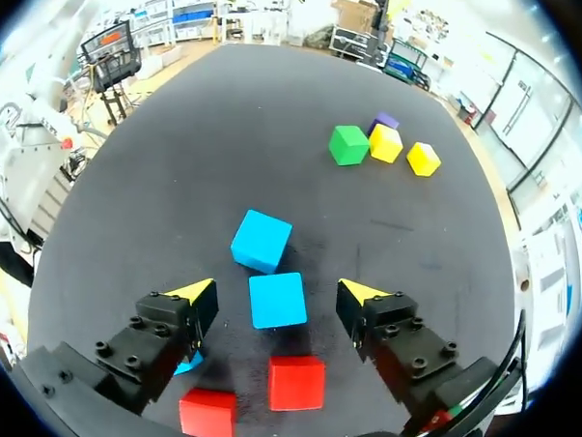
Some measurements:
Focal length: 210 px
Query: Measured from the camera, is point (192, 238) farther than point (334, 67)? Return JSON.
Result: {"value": false}
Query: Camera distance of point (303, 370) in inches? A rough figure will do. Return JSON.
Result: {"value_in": 3}
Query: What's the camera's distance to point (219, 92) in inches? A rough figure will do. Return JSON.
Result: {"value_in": 10}
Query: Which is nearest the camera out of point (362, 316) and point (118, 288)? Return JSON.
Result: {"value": "point (362, 316)"}
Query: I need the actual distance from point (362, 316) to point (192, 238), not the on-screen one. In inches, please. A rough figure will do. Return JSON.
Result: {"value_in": 5}
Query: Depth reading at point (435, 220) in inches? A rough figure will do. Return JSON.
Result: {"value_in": 7}
